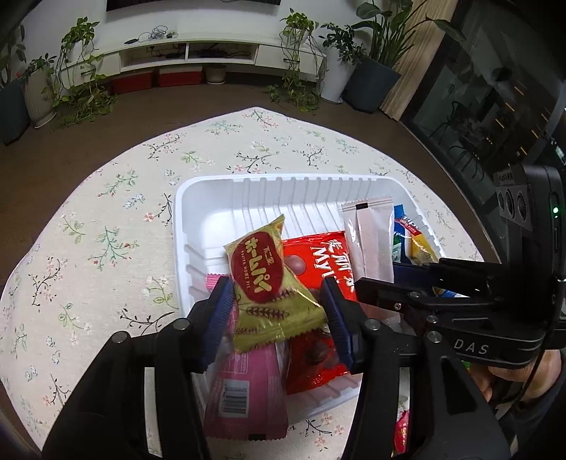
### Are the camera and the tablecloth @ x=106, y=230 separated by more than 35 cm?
No

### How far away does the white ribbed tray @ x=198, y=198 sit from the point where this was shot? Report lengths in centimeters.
20.0 cm

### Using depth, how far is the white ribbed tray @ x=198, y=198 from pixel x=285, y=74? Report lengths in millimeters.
1894 mm

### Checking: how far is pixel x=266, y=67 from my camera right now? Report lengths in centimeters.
153.9 cm

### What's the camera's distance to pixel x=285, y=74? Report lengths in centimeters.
156.2 cm

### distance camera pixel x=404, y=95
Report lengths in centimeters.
196.3 cm

